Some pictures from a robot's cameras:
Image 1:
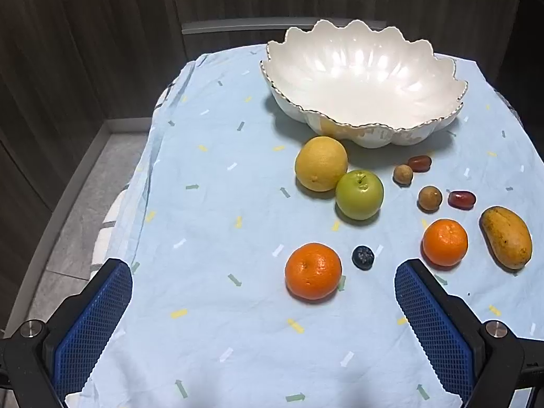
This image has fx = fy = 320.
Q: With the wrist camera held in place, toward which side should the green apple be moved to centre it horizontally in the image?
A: Left
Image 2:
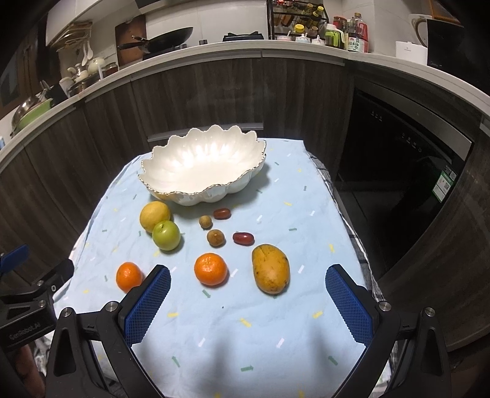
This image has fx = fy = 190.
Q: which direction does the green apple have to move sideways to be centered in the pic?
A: Right
